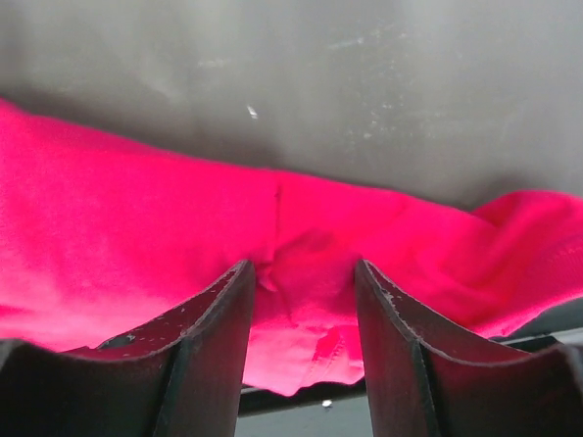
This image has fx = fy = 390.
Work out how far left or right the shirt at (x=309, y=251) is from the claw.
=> right: 2 mm
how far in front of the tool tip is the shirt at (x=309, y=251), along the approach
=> 7 mm
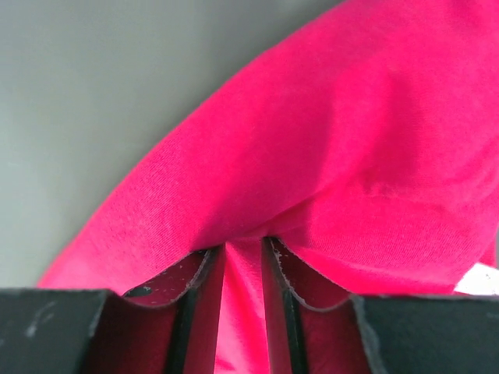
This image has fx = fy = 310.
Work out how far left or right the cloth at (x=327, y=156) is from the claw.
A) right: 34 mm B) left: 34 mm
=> A)
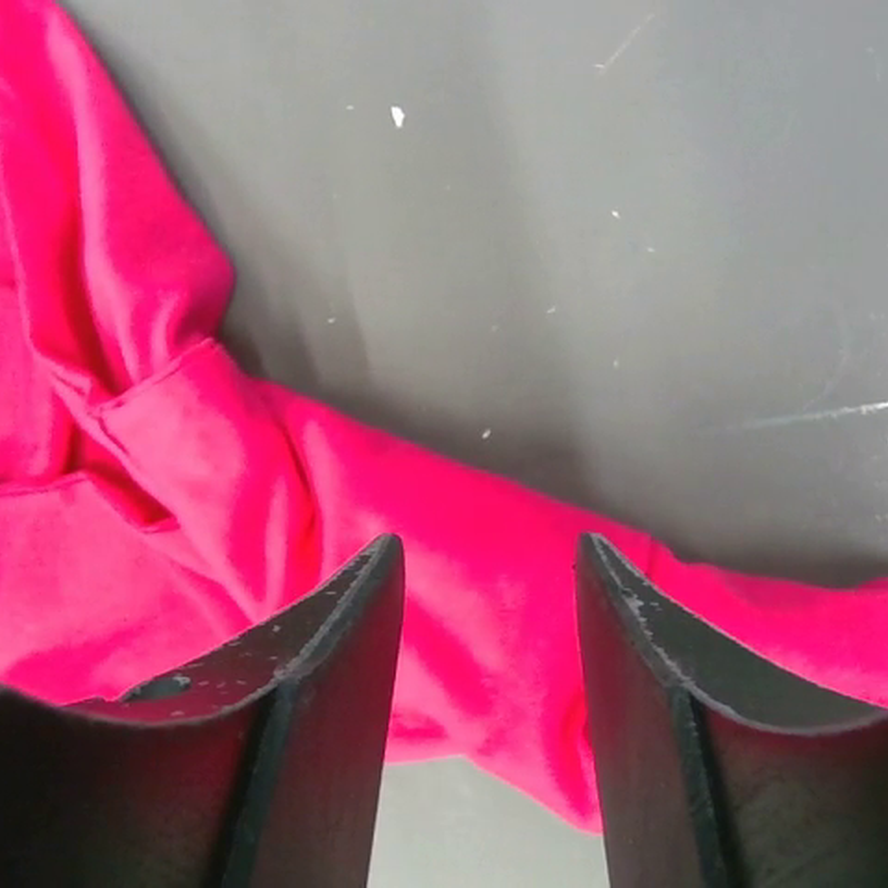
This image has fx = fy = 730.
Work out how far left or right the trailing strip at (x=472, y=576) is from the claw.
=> left: 6 mm
